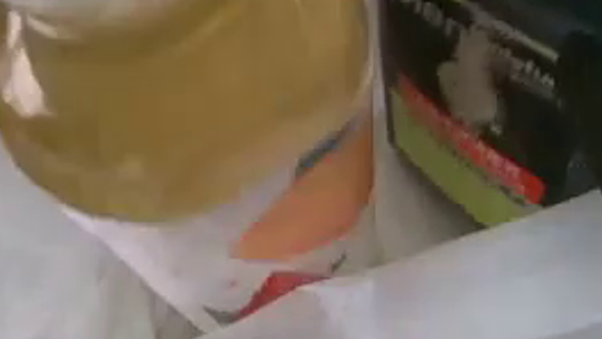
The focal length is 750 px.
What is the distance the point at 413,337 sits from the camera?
0.143 m

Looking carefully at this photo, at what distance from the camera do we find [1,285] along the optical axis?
21.4 centimetres

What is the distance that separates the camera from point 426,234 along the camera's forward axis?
228mm

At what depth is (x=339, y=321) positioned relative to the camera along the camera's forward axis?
147 mm

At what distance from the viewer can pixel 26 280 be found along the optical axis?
217mm

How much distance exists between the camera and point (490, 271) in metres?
0.143

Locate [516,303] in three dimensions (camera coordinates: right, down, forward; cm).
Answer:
(3.7, 2.3, 14.1)

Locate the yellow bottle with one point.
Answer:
[156, 35]

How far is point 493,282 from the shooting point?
0.142 metres

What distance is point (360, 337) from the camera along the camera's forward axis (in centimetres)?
14.5

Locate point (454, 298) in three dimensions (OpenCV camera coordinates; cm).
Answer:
(2.7, 2.3, 14.3)
